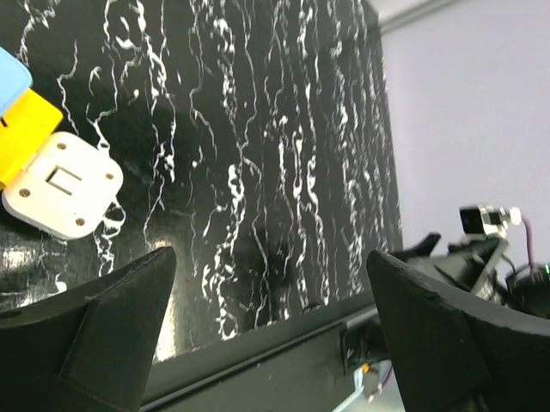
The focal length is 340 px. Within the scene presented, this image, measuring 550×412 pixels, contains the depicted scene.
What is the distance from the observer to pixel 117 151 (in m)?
0.302

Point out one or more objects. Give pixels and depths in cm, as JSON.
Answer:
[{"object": "white rounded-square plate", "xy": [60, 184], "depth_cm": 22.2}, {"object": "socket", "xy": [27, 129], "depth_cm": 20.1}]

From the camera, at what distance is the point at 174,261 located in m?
0.149

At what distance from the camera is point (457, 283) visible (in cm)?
39.5

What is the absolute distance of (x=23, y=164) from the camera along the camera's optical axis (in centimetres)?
19.7

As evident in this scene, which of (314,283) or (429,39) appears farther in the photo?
(429,39)

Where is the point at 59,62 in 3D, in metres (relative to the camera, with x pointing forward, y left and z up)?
(0.272, 0.178, 0.121)

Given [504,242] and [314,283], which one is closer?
[504,242]

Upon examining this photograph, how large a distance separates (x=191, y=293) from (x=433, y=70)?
824mm

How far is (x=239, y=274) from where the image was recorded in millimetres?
402

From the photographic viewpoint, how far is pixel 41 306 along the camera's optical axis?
7.4cm

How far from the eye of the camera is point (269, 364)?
0.420m

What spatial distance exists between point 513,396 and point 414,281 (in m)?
0.041

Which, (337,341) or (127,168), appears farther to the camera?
(337,341)

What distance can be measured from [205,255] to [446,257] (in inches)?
11.13

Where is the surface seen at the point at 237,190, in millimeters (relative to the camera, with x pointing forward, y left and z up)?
(414, 48, 23)

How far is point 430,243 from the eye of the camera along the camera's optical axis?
0.503 meters

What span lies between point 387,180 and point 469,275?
43.2 centimetres
